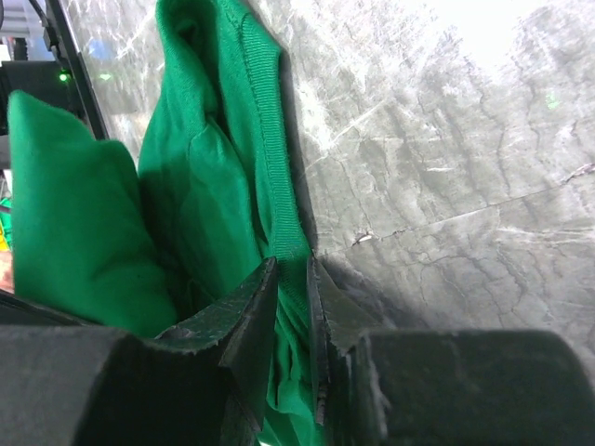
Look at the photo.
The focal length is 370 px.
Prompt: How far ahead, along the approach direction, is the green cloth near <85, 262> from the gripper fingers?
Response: 0.7 centimetres

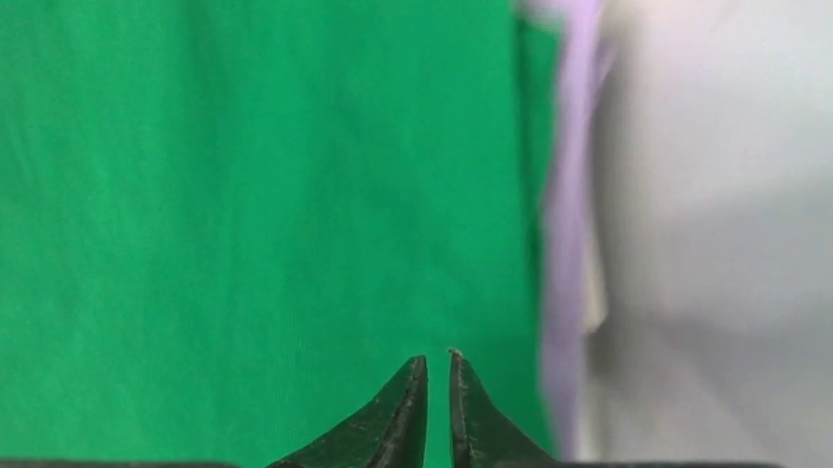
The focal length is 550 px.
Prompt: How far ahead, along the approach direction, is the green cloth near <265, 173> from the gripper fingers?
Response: 8.1 centimetres

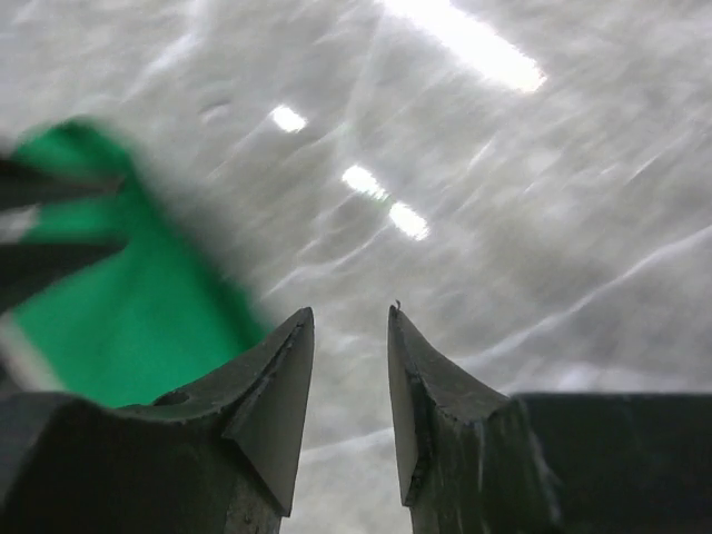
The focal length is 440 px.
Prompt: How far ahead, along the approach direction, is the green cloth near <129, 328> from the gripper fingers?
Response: 7.8 centimetres

